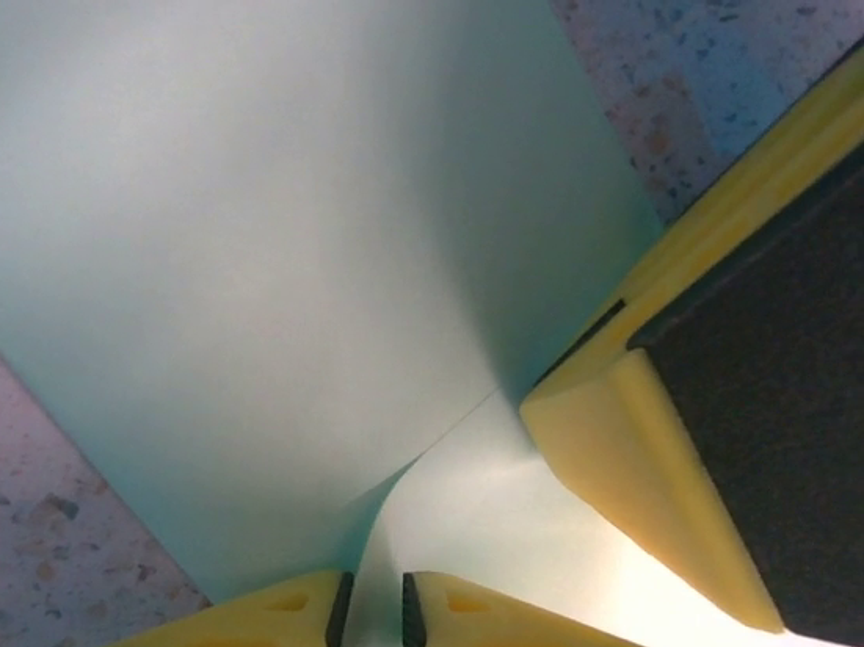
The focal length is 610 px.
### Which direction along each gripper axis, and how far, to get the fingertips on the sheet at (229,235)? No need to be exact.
Should be 2 centimetres left, 5 centimetres up and 2 centimetres forward.

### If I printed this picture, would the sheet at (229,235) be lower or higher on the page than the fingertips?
The sheet at (229,235) is higher in the picture.

